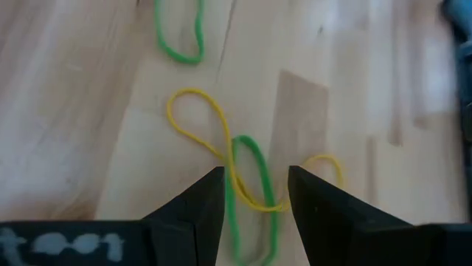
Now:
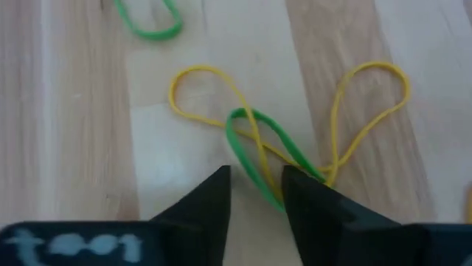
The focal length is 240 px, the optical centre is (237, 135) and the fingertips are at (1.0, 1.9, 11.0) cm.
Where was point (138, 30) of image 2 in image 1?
[164, 43]
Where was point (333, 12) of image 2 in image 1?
[303, 105]
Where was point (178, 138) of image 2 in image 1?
[164, 147]
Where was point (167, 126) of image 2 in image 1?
[156, 133]
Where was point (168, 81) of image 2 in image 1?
[172, 92]
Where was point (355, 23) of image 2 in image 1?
[312, 120]
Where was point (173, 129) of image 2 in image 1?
[162, 137]
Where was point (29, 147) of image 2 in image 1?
out of view
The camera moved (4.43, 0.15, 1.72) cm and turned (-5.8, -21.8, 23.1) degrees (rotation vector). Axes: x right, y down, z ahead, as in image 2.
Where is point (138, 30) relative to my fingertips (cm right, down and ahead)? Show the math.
Same point in image 1: (164, 43)
Lens distortion: small
With the camera's turn undone = (164, 43) rotated by (5.8, 21.8, -23.1) degrees = (220, 39)
Shift in x = 220 - 138 = 82 px
Pixels from centre = 220 - 237 = -17 px
Depth = (focal length * move right - pixels from centre * move ahead) / shift = (240 * 4.43 - (-17) * 1.72) / 82 = (1063.2 - (-29.24)) / 82 = 1092.44 / 82 = 13.3 cm
Right of the camera = (x - centre x) * depth / focal length = (138 - 237) * 13.3 / 240 = -5.5 cm
Down from the camera = (y - centre y) * depth / focal length = (30 - 135) * 13.3 / 240 = -5.8 cm
Offset = (right, down, depth) - fingertips = (-5.5, -5.8, 13.3) - (1.0, 1.9, 11.0) = (-6.5, -7.7, 2.3) cm
Between the fingers? no
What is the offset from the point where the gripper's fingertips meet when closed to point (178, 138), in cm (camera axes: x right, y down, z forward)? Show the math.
Same point in image 1: (164, 147)
Lens distortion: small
With the camera's turn undone = (164, 147) rotated by (5.8, 21.8, -23.1) degrees = (261, 132)
Shift in x = 261 - 178 = 83 px
Pixels from centre = 261 - 237 = 24 px
Depth = (focal length * move right - pixels from centre * move ahead) / shift = (240 * 4.43 - 24 * 1.72) / 83 = (1063.2 - 41.28) / 83 = 1021.92 / 83 = 12.3 cm
Right of the camera = (x - centre x) * depth / focal length = (178 - 237) * 12.3 / 240 = -3.0 cm
Down from the camera = (y - centre y) * depth / focal length = (138 - 135) * 12.3 / 240 = 0.2 cm
Offset = (right, down, depth) - fingertips = (-3.0, 0.2, 12.3) - (1.0, 1.9, 11.0) = (-4.0, -1.7, 1.3) cm
Between the fingers? no
